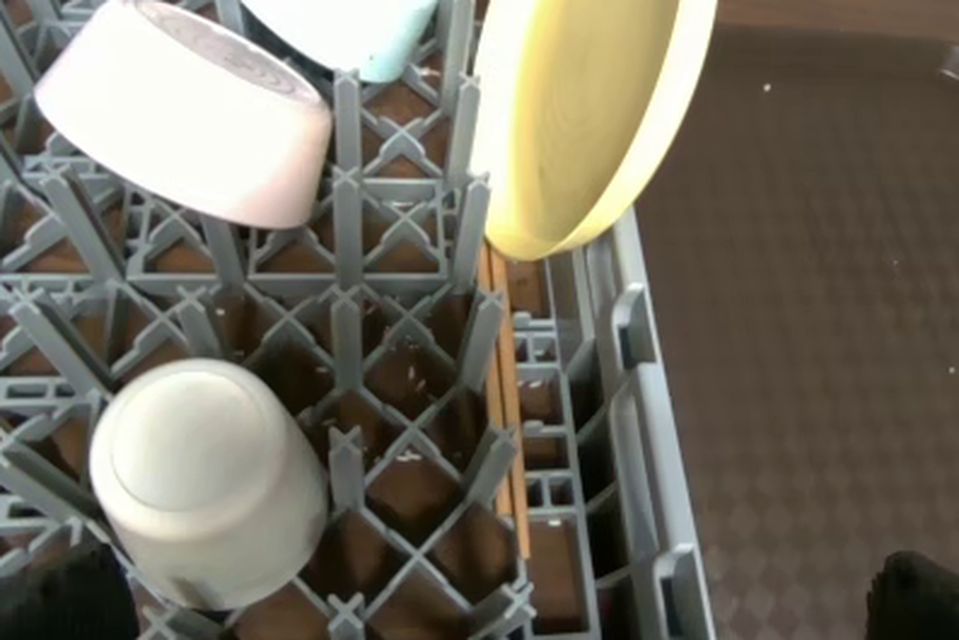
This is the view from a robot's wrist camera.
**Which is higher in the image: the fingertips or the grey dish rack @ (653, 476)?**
the grey dish rack @ (653, 476)

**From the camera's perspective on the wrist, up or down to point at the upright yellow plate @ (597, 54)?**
up

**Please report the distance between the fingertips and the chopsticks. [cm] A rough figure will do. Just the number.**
25

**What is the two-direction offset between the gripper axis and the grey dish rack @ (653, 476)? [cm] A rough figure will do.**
right 5 / down 10

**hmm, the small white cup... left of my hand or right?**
left

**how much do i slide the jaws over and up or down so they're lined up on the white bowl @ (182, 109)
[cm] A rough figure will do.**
left 12 / up 1

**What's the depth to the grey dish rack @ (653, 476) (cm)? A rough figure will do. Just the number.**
27

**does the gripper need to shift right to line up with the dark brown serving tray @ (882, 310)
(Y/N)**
Y

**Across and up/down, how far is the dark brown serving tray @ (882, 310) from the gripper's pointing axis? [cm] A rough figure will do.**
right 21 / down 12

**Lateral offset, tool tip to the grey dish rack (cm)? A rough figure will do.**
right 5

